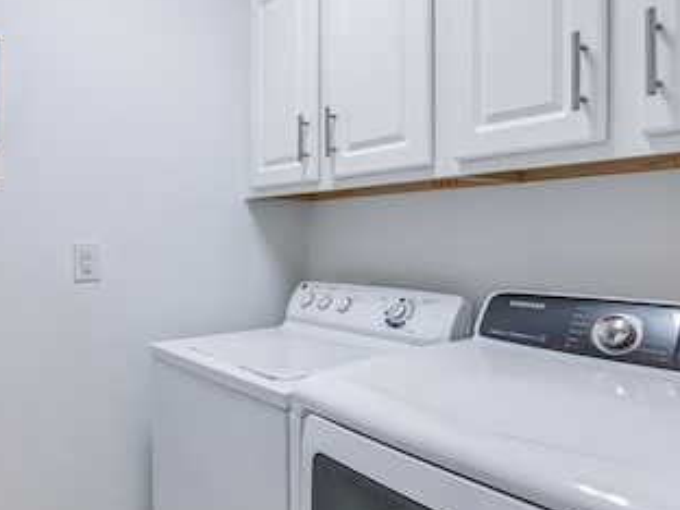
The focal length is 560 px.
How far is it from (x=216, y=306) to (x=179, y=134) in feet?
2.04

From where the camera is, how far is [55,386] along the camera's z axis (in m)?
1.57

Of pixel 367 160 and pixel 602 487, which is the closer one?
pixel 602 487

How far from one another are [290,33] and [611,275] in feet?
3.80

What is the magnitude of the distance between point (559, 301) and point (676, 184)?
13.8 inches

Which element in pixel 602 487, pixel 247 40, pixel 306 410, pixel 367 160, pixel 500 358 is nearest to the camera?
pixel 602 487

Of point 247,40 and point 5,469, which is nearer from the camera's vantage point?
point 5,469

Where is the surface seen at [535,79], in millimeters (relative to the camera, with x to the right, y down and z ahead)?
(385, -367, 1254)

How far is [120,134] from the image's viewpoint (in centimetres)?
169

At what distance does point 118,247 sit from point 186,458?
0.68 meters

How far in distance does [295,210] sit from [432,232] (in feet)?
1.99

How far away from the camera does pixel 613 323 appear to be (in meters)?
1.30

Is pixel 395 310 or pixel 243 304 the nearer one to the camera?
pixel 395 310

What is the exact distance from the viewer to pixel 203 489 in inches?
55.8

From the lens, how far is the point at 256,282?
209cm

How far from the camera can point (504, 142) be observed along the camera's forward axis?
131cm

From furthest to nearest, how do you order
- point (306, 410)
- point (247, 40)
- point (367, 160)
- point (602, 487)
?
1. point (247, 40)
2. point (367, 160)
3. point (306, 410)
4. point (602, 487)

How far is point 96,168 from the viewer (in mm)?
1643

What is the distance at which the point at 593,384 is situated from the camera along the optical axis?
1120 mm

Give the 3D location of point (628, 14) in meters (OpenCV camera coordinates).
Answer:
(0.51, -0.44, 1.14)

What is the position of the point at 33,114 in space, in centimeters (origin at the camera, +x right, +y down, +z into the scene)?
(-91, -42, 150)

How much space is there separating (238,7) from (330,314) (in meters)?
1.16

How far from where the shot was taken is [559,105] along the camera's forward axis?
1.23m
